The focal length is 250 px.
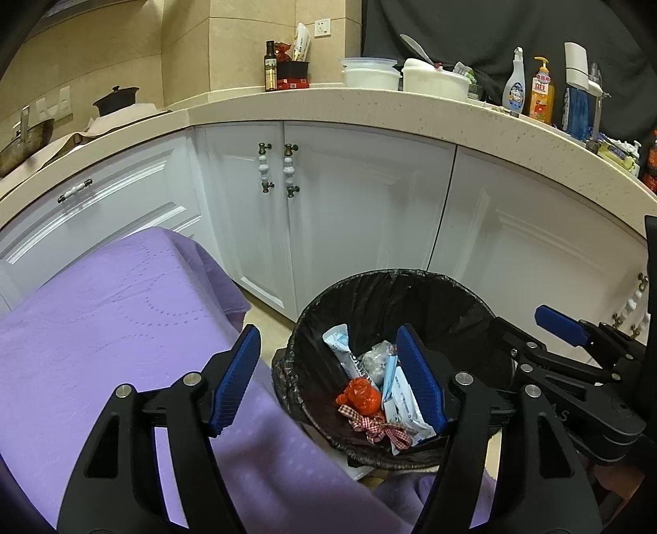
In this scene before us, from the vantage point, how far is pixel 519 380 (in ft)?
0.283

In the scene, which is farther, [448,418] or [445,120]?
[445,120]

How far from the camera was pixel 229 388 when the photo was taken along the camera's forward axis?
0.076 metres

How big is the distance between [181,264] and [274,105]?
0.350 m

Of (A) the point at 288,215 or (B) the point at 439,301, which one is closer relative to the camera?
(B) the point at 439,301

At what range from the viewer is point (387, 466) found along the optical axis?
16.1 centimetres

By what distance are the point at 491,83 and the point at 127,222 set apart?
1.241 metres

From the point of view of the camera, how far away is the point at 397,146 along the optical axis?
363 mm

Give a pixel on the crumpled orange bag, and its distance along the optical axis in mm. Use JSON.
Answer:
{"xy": [359, 397], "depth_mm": 271}

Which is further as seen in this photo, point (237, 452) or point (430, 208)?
point (430, 208)

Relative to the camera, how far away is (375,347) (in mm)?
391

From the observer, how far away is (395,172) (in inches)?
15.42

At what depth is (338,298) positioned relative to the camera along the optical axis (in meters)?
0.349

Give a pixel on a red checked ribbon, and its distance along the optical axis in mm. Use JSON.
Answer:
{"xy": [376, 427], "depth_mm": 271}

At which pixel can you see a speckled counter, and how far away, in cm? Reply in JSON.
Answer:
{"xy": [370, 107], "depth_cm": 32.2}

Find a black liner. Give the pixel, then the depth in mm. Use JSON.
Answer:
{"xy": [411, 284], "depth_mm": 368}

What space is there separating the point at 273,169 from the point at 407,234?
328mm

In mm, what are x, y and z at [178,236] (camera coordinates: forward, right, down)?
(371, -256, -49)

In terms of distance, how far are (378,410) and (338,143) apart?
17.33 inches

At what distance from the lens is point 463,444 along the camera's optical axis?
0.046 m

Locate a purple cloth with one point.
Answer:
(103, 329)

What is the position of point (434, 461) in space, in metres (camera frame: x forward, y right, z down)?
(0.165, 0.095, 0.178)
